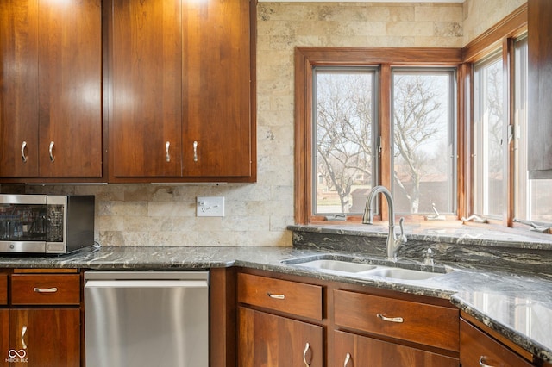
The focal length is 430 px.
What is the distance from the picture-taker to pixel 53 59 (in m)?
2.43

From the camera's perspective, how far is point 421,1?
264 cm

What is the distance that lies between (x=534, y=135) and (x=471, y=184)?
117 cm

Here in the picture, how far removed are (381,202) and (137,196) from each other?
1.56 meters

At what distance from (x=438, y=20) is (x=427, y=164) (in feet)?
2.93

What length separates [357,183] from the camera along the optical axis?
275cm

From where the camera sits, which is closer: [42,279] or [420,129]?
[42,279]

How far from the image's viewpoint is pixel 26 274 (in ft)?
7.11

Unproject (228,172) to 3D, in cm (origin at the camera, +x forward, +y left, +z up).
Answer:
(242, 27, 6)

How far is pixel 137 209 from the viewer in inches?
108

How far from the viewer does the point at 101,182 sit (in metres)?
2.46

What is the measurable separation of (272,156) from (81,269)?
1.26m

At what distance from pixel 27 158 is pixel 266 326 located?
1652 millimetres

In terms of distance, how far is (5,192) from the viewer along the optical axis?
271cm

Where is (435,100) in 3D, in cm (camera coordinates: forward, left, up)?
(272, -101, 53)

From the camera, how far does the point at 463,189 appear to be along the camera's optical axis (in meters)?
2.67

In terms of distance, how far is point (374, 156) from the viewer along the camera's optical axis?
273cm

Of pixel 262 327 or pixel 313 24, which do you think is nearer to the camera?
pixel 262 327

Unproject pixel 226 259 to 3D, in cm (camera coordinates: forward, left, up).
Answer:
(221, 26, -40)

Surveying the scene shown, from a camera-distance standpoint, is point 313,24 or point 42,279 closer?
point 42,279

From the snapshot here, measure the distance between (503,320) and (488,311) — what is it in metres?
0.09
